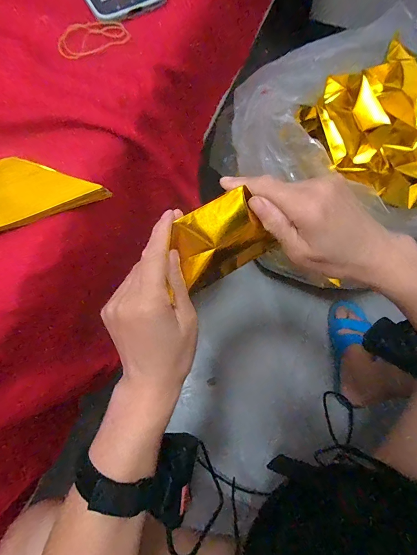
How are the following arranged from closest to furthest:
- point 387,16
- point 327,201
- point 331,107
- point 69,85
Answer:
point 327,201 → point 69,85 → point 331,107 → point 387,16

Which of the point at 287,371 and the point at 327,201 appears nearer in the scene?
the point at 327,201

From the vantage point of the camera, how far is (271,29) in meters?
0.921

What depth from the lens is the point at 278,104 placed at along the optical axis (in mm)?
456

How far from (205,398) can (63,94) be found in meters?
0.651

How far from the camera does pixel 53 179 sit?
254 millimetres

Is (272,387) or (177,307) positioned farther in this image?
(272,387)

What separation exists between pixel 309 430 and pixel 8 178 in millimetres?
693

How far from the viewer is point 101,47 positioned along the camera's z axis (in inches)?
11.66

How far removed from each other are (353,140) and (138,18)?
0.342 m

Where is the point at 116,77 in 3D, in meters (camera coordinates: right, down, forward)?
(-0.080, -0.174, 0.285)

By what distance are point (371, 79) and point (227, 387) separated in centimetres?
65.1

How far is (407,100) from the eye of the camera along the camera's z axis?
1.581ft

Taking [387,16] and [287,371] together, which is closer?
[287,371]

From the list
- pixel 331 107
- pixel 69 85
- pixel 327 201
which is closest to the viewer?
pixel 327 201

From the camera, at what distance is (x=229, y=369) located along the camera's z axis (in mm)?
758

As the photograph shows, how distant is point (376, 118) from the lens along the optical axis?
457 mm

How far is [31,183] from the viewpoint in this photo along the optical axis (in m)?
0.252

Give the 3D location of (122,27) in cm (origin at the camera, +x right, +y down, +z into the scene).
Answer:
(-8.0, -23.2, 30.3)

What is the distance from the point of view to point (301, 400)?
0.717m

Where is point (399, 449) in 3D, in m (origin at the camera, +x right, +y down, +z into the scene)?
(0.244, 0.220, 0.418)

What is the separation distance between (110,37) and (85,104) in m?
0.076

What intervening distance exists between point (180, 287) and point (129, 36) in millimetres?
239
